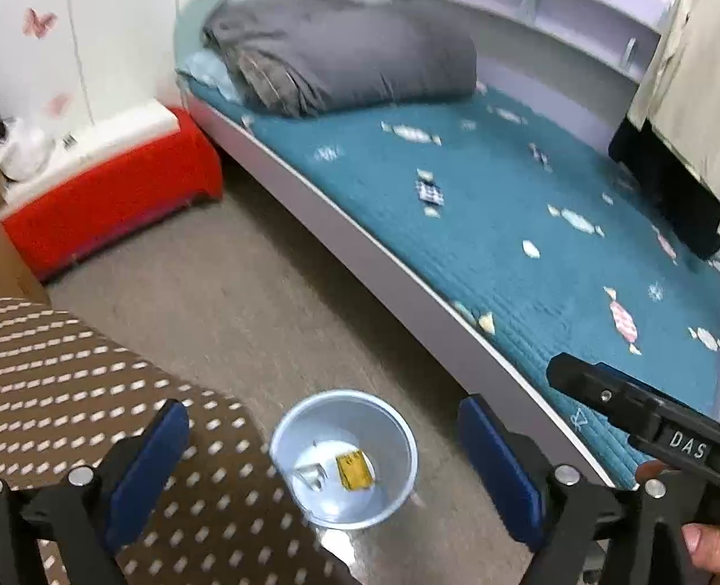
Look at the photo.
> Which of point (357, 433) and point (572, 425) is the camera farther from?
point (357, 433)
> From where this photo was taken, how far away is point (616, 390), in centimetres? Just the number.
12.4
> Camera-to-point (491, 190) range, in centimetres? Just the number.
80.2
> When you look at this picture and think about how far things are from the camera, which would you say is nearer, point (243, 138) or point (87, 426)?
point (87, 426)
> i need the depth for point (375, 73)
Answer in centimetres. Just the number.
91.8
